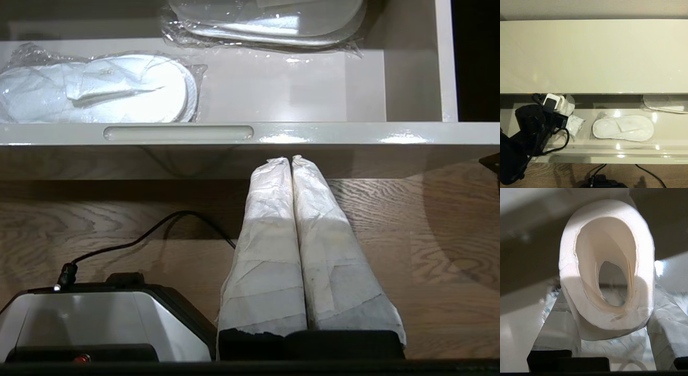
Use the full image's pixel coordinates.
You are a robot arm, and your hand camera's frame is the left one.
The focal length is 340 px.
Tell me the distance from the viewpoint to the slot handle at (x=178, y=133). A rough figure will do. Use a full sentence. The distance from the camera to the slot handle at (x=178, y=133) is 28 centimetres.
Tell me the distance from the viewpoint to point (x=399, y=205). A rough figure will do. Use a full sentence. The distance from the camera to point (x=399, y=205) is 83 centimetres.
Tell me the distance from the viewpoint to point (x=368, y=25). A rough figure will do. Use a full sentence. The distance from the camera to point (x=368, y=25) is 48 centimetres.
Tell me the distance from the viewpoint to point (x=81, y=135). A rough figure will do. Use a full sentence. The distance from the camera to point (x=81, y=135) is 28 centimetres.
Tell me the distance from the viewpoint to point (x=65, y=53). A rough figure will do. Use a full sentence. The distance from the camera to point (x=65, y=53) is 51 centimetres.
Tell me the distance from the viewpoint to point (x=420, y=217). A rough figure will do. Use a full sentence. The distance from the camera to point (x=420, y=217) is 82 centimetres.
